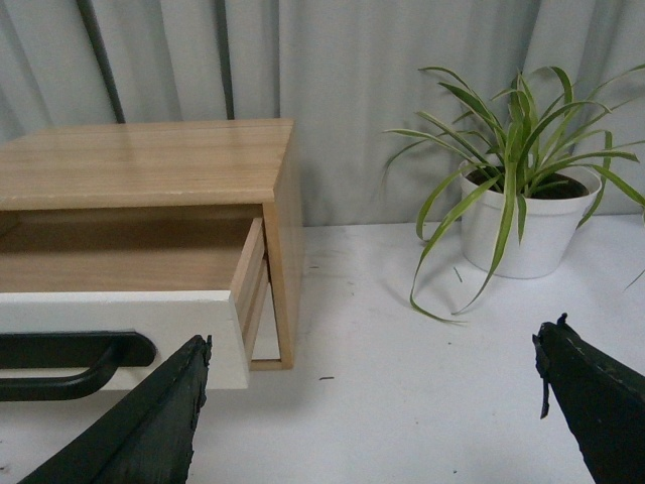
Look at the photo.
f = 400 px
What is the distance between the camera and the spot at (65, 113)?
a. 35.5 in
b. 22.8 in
b

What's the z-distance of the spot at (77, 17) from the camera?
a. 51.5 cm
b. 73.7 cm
a

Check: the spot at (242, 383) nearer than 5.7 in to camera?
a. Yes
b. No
b

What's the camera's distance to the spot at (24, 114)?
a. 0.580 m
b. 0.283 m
a

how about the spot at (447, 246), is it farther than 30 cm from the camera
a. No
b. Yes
b

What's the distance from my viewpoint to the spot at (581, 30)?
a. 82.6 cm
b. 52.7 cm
b

